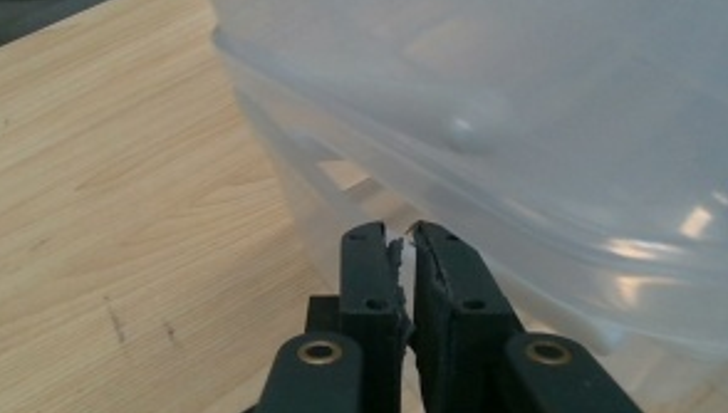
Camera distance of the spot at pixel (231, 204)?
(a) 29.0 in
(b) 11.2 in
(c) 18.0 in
(b) 11.2 in
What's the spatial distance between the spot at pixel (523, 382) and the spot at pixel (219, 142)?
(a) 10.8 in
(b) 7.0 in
(a) 10.8 in
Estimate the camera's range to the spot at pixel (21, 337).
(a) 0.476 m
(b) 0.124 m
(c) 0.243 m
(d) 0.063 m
(c) 0.243 m
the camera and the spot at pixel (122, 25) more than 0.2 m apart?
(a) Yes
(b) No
(a) Yes
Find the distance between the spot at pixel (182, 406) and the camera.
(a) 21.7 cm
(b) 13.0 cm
(a) 21.7 cm
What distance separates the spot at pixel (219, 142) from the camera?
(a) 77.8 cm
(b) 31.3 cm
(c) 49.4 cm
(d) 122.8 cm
(b) 31.3 cm
